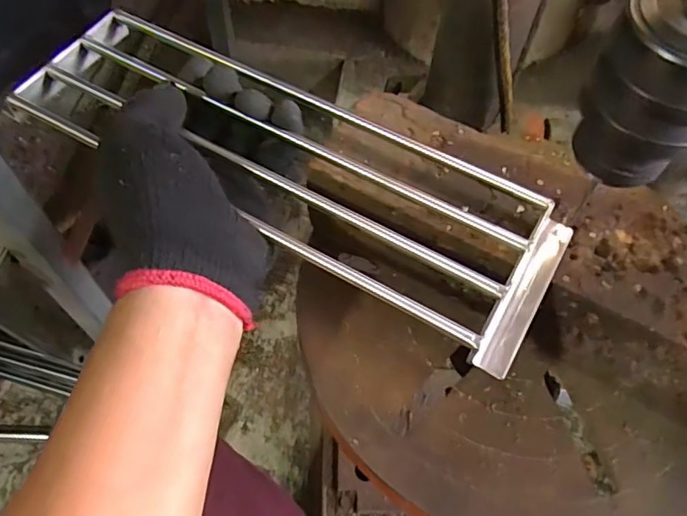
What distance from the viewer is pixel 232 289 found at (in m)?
0.281

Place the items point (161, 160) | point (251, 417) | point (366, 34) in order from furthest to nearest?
1. point (366, 34)
2. point (251, 417)
3. point (161, 160)

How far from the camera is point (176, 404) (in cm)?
26.4

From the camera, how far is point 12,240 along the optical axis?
535mm

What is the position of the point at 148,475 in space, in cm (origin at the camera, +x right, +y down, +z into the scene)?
(-9.3, 10.4, 25.3)

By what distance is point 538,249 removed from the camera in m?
0.308

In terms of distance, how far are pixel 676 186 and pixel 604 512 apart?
38.91 inches

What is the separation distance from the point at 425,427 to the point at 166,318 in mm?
177

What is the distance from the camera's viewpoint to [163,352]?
258 mm

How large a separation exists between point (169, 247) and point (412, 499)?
7.90 inches

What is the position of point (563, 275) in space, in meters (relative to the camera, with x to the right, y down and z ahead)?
(0.123, 0.010, 0.304)

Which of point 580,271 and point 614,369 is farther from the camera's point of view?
point 614,369

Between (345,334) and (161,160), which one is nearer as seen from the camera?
(161,160)

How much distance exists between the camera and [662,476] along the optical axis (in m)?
0.329

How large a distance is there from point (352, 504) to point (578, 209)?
55.3cm

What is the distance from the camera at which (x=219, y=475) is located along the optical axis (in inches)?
13.27

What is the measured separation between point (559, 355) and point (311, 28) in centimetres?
99.8

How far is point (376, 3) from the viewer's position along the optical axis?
1143mm

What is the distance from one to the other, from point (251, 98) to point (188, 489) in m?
0.221

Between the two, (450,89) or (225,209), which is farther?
(450,89)

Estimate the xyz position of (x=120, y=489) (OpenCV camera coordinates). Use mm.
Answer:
(-103, 107, 245)

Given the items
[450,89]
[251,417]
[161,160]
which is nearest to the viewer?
[161,160]

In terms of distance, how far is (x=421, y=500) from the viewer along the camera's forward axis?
0.315 meters
